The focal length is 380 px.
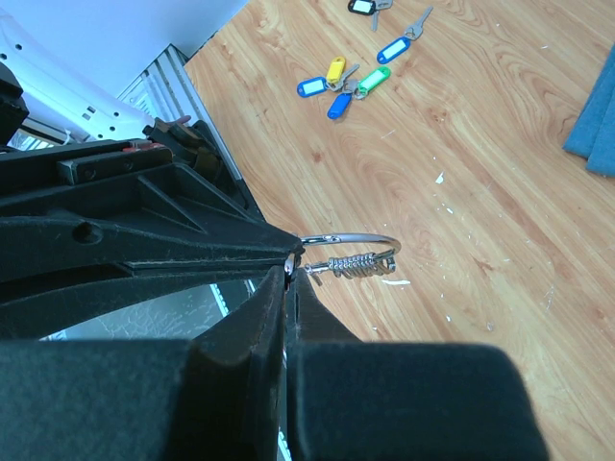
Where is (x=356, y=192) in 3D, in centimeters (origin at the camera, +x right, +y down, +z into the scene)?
(6.9, -4.8, 50.3)

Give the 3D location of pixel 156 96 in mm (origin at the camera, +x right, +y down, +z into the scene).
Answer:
(-289, -256, 722)

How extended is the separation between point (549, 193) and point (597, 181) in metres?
0.04

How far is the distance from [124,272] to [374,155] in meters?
0.41

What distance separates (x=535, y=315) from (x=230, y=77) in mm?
576

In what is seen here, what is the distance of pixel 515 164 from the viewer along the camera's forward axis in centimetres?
42.4

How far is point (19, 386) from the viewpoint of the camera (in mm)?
31

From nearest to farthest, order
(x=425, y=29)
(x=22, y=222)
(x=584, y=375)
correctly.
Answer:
(x=22, y=222)
(x=584, y=375)
(x=425, y=29)

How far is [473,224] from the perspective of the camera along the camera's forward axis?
431mm

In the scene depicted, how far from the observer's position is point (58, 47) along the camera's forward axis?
64.5cm

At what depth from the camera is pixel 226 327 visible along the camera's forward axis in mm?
86

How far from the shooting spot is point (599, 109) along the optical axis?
1.265ft

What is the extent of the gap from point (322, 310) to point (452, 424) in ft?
0.23

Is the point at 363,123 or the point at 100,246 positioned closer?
the point at 100,246

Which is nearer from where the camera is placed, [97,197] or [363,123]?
[97,197]

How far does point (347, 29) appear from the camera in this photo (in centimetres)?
56.1

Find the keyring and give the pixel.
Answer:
[346,233]

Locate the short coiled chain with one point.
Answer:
[355,266]

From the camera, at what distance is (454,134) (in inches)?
18.13
